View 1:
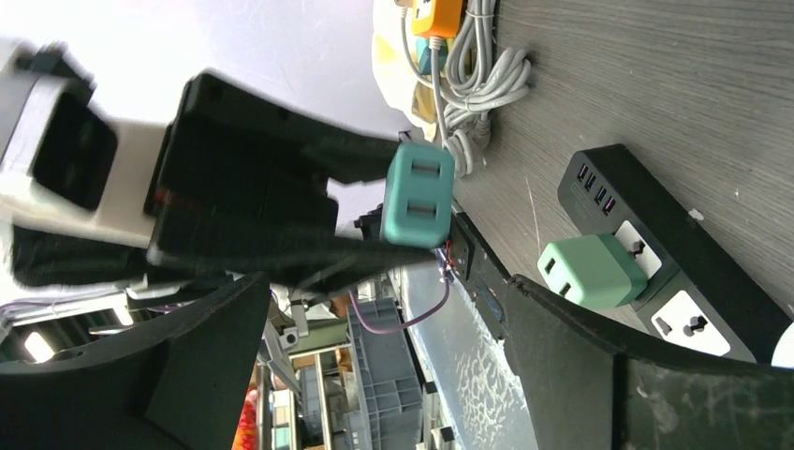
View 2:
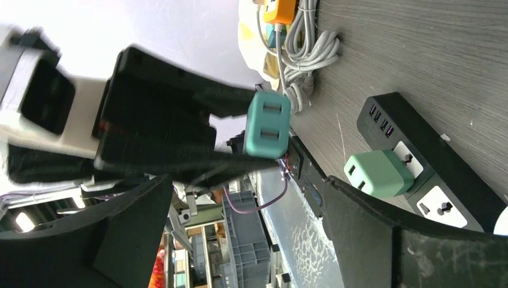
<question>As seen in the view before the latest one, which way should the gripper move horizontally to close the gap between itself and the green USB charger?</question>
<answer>right</answer>
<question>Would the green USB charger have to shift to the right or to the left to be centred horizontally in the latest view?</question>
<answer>left</answer>
